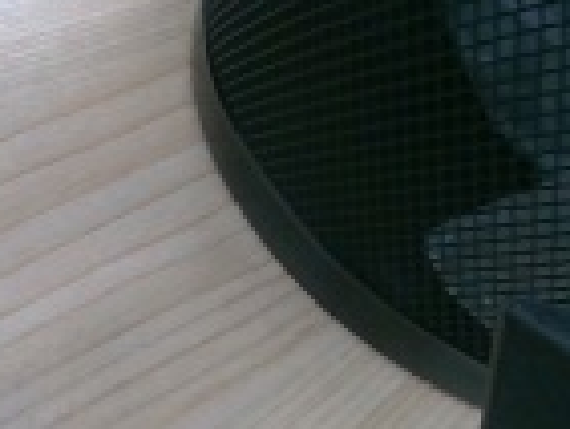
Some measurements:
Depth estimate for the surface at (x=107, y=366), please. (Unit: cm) 18.1 centimetres from the camera.
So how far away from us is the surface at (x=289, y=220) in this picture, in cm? 20.7 centimetres from the camera.
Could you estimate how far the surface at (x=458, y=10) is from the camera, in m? Roughly 0.166 metres from the viewpoint.
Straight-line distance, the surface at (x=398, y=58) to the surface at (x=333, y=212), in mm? About 36 millimetres apart.
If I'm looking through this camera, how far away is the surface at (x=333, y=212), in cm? The depth is 19.5 centimetres.
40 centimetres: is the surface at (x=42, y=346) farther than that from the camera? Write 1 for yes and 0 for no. 0
